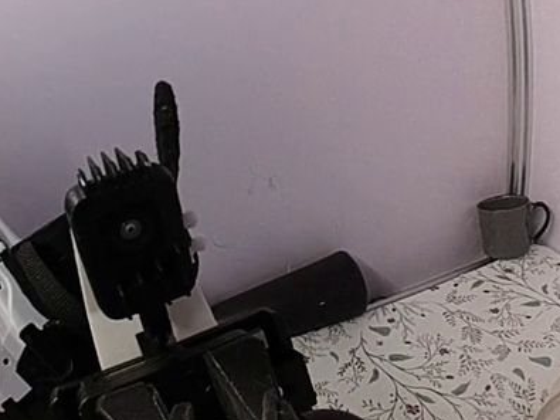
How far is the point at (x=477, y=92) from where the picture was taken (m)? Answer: The depth is 0.71 m.
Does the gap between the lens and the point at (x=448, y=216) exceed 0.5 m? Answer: yes
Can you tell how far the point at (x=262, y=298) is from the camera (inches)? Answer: That's 26 in.
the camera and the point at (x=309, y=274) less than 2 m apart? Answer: yes
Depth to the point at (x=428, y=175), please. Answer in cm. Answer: I'd estimate 73 cm.
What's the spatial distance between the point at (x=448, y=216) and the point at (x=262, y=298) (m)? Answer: ~0.34 m
